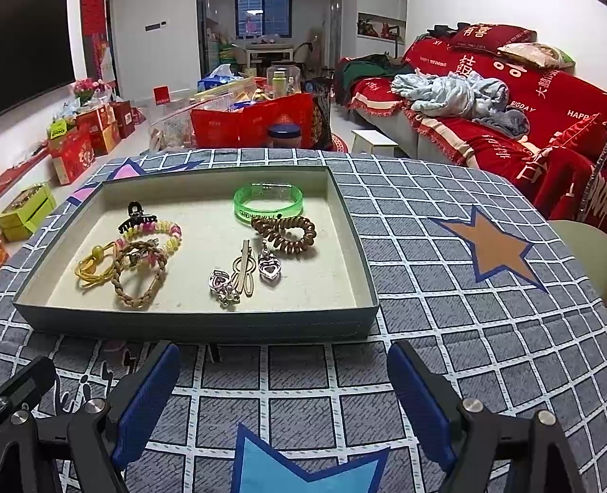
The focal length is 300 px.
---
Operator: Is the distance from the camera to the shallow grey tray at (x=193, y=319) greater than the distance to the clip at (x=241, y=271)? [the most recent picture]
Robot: No.
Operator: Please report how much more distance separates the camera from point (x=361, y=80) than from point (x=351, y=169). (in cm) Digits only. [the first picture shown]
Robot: 178.1
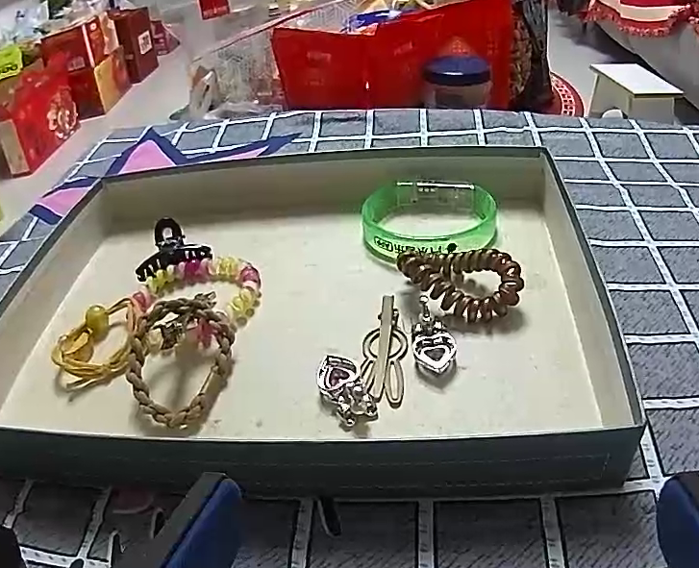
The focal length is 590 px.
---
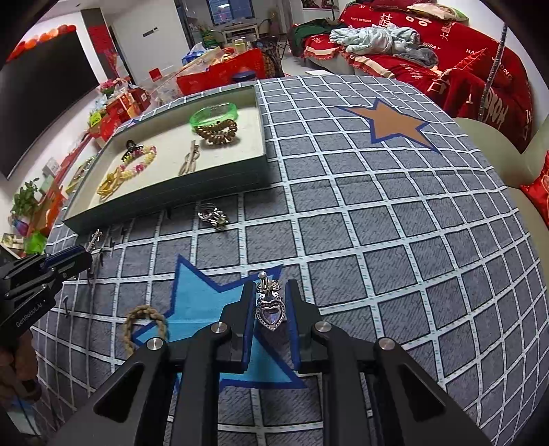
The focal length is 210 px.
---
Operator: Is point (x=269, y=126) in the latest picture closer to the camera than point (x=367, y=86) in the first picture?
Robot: Yes.
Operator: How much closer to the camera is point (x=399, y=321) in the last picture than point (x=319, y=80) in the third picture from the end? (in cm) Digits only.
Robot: 76.1
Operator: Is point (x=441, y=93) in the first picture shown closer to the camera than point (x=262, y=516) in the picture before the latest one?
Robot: No.
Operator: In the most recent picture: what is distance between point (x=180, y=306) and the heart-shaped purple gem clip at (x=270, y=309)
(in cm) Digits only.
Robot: 7.3
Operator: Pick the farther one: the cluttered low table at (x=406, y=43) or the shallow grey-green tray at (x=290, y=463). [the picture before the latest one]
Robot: cluttered low table
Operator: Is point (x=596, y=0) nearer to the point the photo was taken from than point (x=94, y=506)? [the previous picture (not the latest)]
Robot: No.
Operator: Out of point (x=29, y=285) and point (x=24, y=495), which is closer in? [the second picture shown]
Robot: point (x=24, y=495)
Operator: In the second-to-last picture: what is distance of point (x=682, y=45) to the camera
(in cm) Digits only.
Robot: 143.9
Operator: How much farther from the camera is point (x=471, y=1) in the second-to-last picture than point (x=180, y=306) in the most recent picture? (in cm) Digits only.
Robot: 60.9
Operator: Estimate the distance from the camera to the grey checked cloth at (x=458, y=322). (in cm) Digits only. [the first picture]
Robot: 21.0
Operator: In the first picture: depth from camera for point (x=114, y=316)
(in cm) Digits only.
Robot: 16.1
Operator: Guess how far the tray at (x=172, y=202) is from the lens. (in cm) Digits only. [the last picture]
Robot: 19.3
